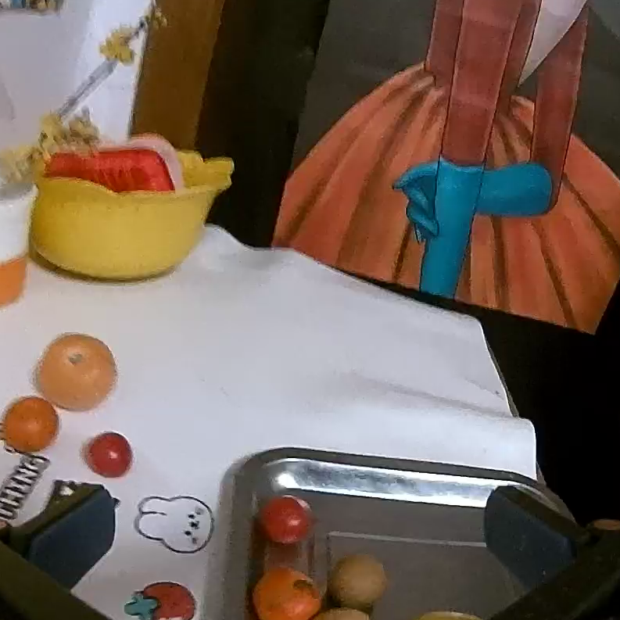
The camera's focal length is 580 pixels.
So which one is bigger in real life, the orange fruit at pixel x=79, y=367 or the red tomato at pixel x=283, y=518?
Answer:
the orange fruit
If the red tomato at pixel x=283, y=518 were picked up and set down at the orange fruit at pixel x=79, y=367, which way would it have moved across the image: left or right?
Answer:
left
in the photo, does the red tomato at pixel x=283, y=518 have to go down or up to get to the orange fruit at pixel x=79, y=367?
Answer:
up
